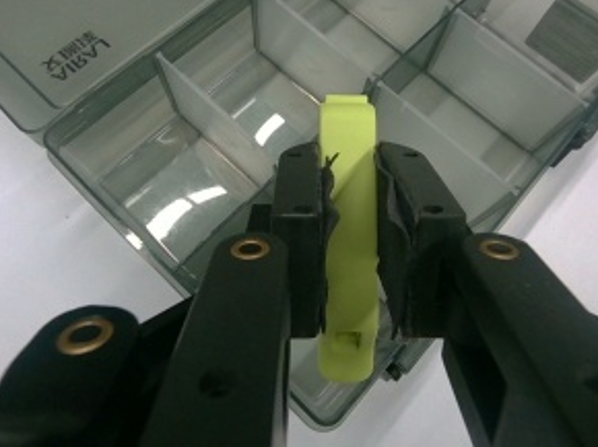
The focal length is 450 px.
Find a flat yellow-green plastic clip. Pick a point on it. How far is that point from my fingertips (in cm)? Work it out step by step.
Where the fingertips would meet: at (337, 180), depth ≈ 10.8 cm
Flat yellow-green plastic clip: at (349, 229), depth ≈ 9.4 cm
Forward = object depth - fingertip depth = 9.4 - 10.8 = -1.4 cm
Right of the fingertips ≈ 0.2 cm
Down from the fingertips ≈ 1.1 cm
Straight-line distance = √(forward² + right² + down²) = √((-1.4)² + 0.2² + 1.1²) = 1.8 cm
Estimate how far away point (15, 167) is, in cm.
18.3
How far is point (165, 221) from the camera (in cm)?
18.0
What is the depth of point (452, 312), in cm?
7.4
